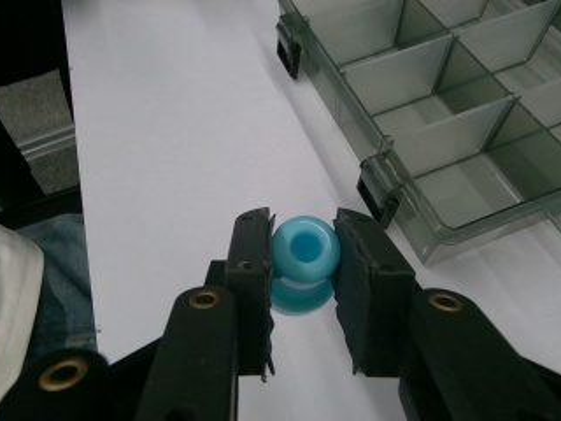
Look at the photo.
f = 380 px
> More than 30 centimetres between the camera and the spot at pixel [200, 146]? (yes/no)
no
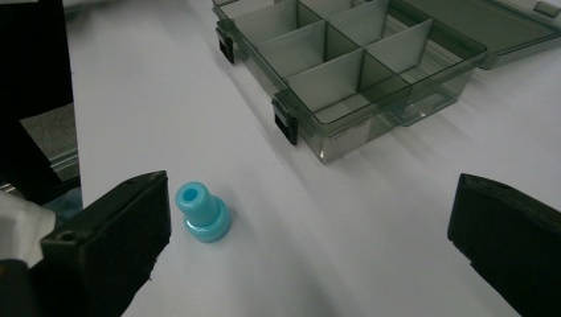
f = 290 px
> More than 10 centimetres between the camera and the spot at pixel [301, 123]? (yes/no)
yes
